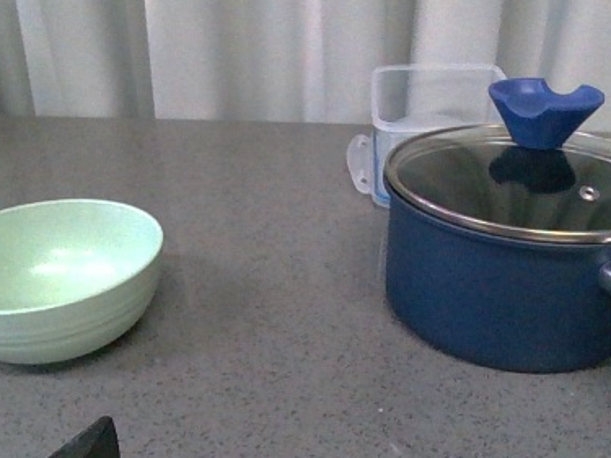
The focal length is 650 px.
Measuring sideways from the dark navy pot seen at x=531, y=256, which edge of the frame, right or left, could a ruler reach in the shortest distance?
right
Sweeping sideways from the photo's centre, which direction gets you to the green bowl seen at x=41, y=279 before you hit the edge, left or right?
left
